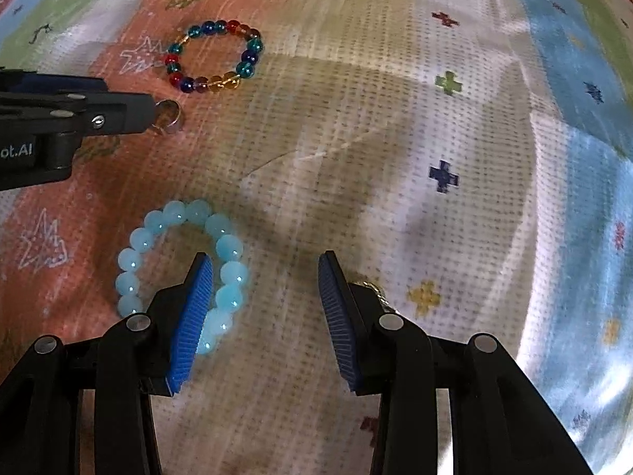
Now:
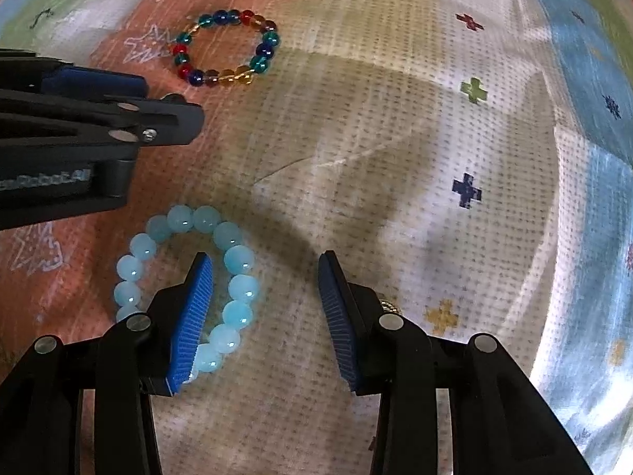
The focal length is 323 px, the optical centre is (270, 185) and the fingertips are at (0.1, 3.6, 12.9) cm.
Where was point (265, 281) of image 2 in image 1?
[253, 267]
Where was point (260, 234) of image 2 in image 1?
[248, 223]
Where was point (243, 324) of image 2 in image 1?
[235, 308]
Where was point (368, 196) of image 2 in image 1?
[347, 184]
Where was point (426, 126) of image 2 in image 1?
[401, 117]
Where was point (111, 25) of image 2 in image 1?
[107, 38]
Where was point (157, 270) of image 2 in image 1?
[155, 261]
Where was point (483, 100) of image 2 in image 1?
[458, 91]
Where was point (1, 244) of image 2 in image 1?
[9, 245]
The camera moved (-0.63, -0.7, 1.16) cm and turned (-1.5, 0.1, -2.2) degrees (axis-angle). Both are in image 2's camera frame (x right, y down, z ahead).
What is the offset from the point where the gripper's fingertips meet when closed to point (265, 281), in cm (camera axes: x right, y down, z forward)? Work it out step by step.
Same point in image 1: (253, 267)
Lens distortion: small
Without the rotation = (253, 267) rotated by (1.5, -0.1, 2.2) degrees = (250, 257)
Disparity in y = 257 − 281 = -24 px
Pixels from centre = 257 − 185 = 72 px
Depth = (focal length × move down − pixels from centre × move ahead) / disparity = (323 × (-0.7) − 72 × 1.16) / (-24) = (-226.1 − 83.52) / (-24) = -309.62 / (-24) = 12.9 cm
Right of the camera = (x − centre x) × depth / focal length = (265 − 270) × 12.9 / 323 = -0.2 cm
Down from the camera = (y − centre y) × depth / focal length = (281 − 185) × 12.9 / 323 = 3.8 cm
From the fingertips = (right, down, depth) − fingertips = (-0.2, 3.8, 12.9) − (0.1, 3.6, 12.9) = (-0.3, 0.2, 0.0) cm
Between the fingers? yes
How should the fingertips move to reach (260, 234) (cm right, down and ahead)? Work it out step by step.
Same point in image 1: (248, 223)
Lens distortion: small
Without the rotation = (248, 223) rotated by (1.5, -0.1, 2.2) degrees = (246, 214)
Disparity in y = 214 − 234 = -20 px
Pixels from centre = 214 − 185 = 29 px
Depth = (focal length × move down − pixels from centre × move ahead) / disparity = (323 × (-0.7) − 29 × 1.16) / (-20) = (-226.1 − 33.64) / (-20) = -259.74 / (-20) = 13.0 cm
Right of the camera = (x − centre x) × depth / focal length = (260 − 270) × 13.0 / 323 = -0.4 cm
Down from the camera = (y − centre y) × depth / focal length = (234 − 185) × 13.0 / 323 = 2.0 cm
From the fingertips = (right, down, depth) − fingertips = (-0.4, 2.0, 13.0) − (0.1, 3.6, 12.9) = (-0.5, -1.6, 0.1) cm
Between the fingers? maybe
